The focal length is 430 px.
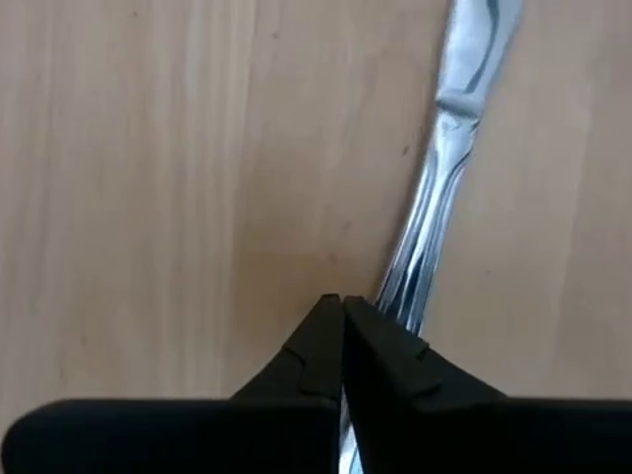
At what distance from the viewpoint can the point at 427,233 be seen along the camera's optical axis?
112 millimetres

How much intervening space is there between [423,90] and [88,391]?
4.46 inches

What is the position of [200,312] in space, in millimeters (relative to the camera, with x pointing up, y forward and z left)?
(-19, 105, 29)

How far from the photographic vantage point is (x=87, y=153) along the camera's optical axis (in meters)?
0.098

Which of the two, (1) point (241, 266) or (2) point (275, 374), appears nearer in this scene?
(2) point (275, 374)

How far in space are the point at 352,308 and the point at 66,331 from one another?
6.9 centimetres

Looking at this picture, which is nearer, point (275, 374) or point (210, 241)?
point (275, 374)

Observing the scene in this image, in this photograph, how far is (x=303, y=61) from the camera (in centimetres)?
10.4

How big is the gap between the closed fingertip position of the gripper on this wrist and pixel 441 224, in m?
0.035

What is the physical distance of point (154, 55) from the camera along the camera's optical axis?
3.89 inches

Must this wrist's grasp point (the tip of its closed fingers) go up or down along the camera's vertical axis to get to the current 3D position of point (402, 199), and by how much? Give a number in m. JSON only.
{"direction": "up", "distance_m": 0.029}

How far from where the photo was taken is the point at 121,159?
0.326 ft

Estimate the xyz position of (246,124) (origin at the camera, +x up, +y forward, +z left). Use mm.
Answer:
(28, 103, 17)

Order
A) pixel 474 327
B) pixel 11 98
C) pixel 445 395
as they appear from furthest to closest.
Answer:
1. pixel 474 327
2. pixel 11 98
3. pixel 445 395

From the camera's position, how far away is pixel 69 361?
0.331 feet

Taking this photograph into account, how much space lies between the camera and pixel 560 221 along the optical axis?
11.9cm

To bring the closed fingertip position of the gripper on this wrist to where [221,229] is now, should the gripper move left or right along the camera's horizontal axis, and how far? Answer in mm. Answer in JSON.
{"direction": "left", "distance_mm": 29}

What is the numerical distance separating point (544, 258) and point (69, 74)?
130 mm

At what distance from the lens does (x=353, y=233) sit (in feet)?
0.361

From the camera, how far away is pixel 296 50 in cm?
10.4

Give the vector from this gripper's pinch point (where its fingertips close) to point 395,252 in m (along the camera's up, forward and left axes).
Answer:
(0.015, 0.002, -0.015)

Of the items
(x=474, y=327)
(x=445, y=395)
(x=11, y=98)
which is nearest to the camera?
(x=445, y=395)

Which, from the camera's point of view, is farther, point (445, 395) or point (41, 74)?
point (41, 74)

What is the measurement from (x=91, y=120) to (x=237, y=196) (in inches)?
1.51

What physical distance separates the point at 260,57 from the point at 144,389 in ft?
0.286

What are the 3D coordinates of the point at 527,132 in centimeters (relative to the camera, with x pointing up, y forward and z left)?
(2.8, 11.6, -5.6)
